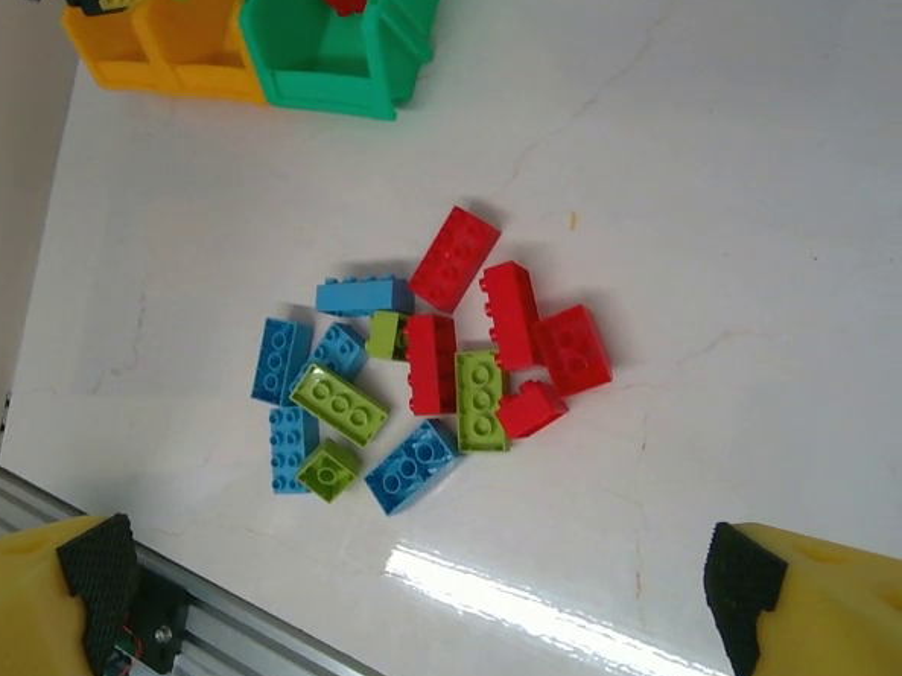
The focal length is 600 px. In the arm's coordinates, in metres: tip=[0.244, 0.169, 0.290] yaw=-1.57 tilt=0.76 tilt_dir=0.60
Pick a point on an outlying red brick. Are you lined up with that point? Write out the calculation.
Outlying red brick: at (455, 258)
Spot straight below the gripper: (653, 454)
Offset right in the picture ~ -0.113 m
Offset up in the picture ~ 0.123 m
Picture right, in the arm's axes = (cos(yaw), sin(yaw)) = (cos(-1.57), sin(-1.57)) = (0.001, -1.000)
Picture up, in the arm's axes = (-sin(yaw), cos(yaw)) = (1.000, 0.001)
Move = offset right * picture right + offset up * picture up = -0.113 * (0.001, -1.000) + 0.123 * (1.000, 0.001) = (0.123, 0.113) m
New position = tip + move = (0.244, 0.169) + (0.123, 0.113) = (0.367, 0.282) m
Length of the move = sqrt(0.123**2 + 0.113**2) = 0.167 m
Lined up (within 0.02 m)? 0.167 >= 0.02, so no
